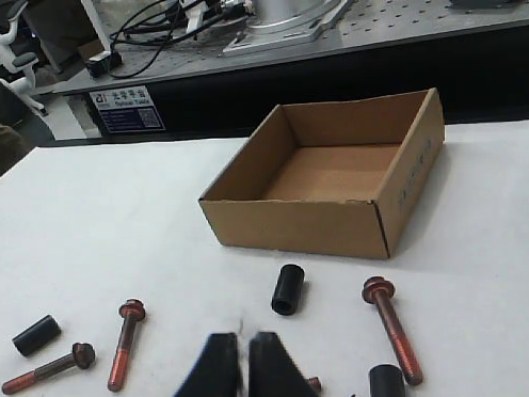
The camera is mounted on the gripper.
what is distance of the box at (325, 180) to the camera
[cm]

46.4 centimeters

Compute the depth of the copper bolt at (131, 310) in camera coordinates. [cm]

39.5 centimeters

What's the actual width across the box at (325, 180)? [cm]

18.2 centimeters

